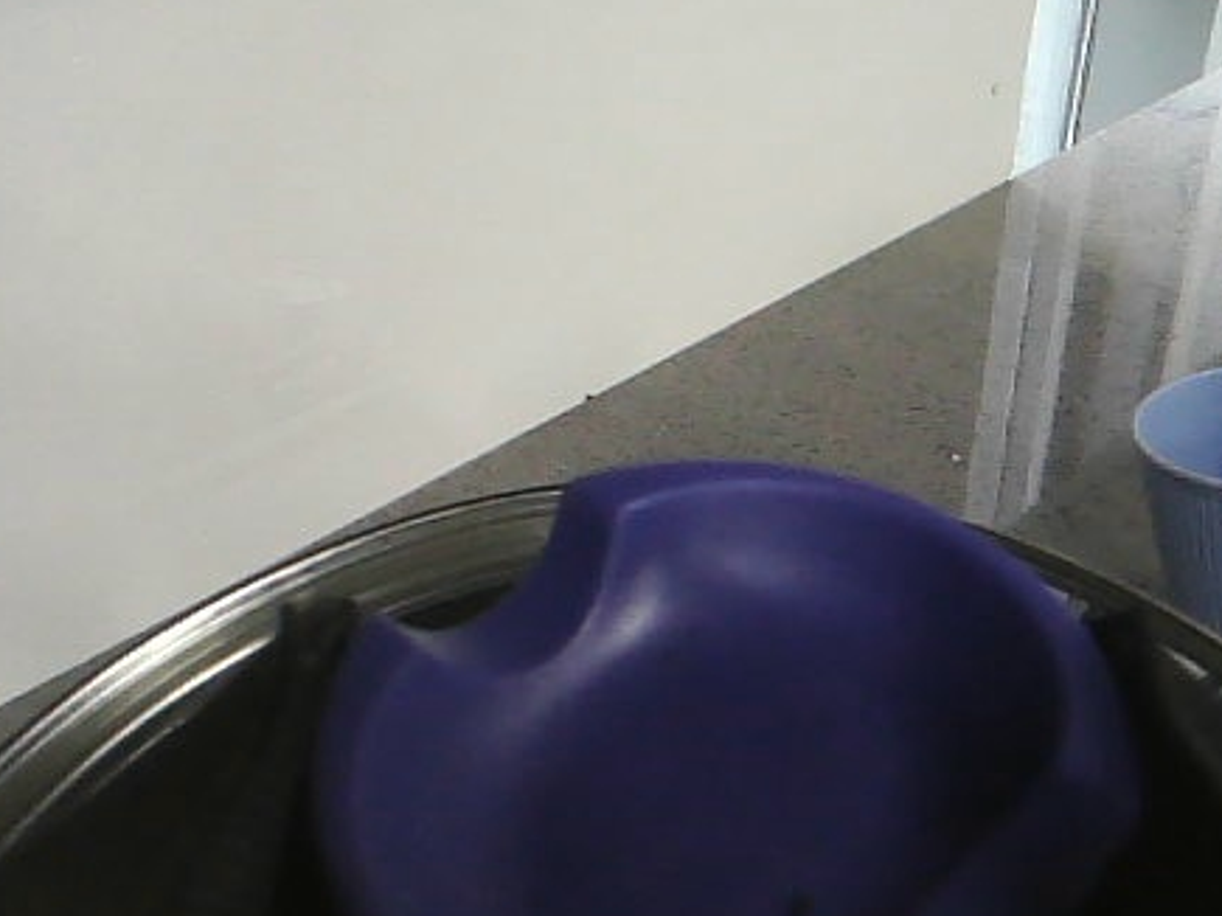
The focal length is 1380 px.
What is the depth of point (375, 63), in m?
0.482
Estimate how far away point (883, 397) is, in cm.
64.2
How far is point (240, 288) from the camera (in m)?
0.472
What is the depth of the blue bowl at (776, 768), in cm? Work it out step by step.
Physical size: about 6.0 cm
Edges: (318, 753), (1130, 753)
Size in the image = 1130 - 318 = 812 px
Distance from the camera = focal length * physical size / size in the image = 1380 * 6.0 / 812 = 10.2 cm
